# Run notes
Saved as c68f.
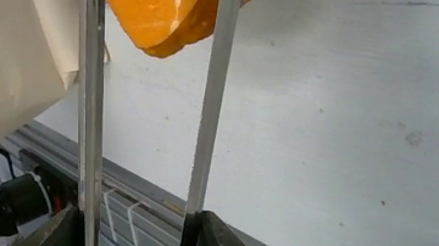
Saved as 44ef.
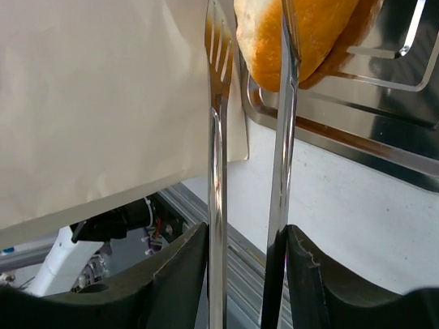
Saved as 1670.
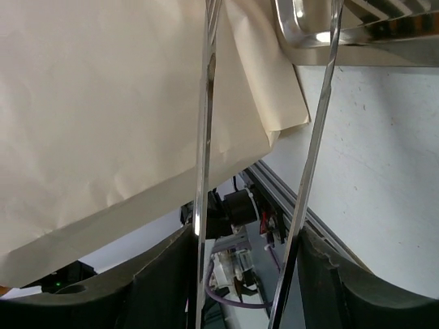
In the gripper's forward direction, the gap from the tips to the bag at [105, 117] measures 115 mm.
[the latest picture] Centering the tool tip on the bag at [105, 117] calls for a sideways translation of 112 mm to the left.
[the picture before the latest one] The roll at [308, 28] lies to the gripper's right.
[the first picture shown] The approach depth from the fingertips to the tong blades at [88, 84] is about 34 mm.
